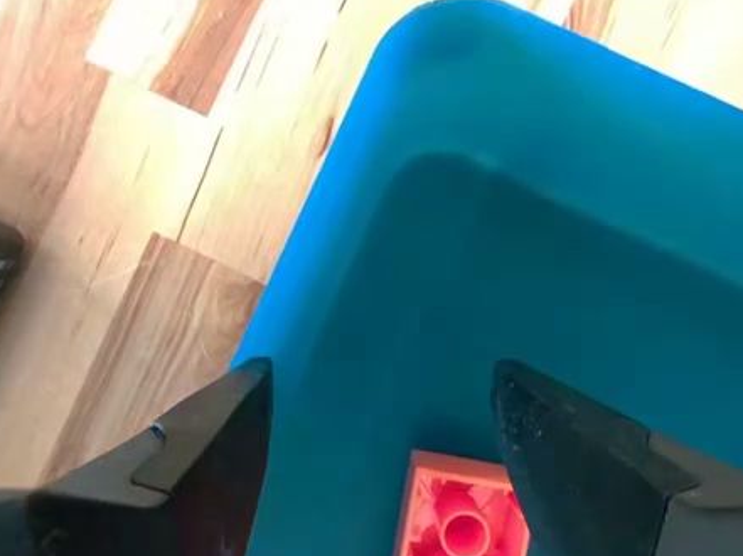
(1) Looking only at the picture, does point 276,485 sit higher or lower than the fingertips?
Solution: Lower.
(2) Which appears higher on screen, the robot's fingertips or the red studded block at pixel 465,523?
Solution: The robot's fingertips.
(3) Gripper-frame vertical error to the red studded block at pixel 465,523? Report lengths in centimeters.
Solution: 6 centimeters down.
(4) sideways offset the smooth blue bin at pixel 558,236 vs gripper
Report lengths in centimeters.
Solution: 6 centimeters right.
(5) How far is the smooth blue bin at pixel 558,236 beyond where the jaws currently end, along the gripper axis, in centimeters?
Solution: Roughly 7 centimeters.
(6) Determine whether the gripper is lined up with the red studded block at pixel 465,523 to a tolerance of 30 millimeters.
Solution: No.
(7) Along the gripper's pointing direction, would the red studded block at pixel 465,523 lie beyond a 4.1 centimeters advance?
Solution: No.
